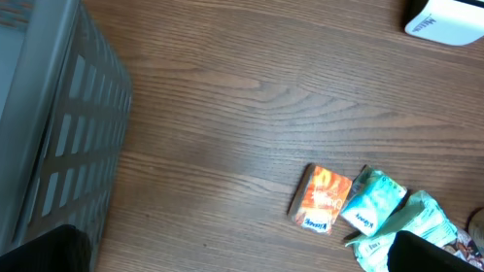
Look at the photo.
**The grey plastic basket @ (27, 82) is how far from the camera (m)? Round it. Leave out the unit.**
0.12

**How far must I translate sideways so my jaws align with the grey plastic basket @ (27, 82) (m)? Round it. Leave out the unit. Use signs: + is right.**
-0.08

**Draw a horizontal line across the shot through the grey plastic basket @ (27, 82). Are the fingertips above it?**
no

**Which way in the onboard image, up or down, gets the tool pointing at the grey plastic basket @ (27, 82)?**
up

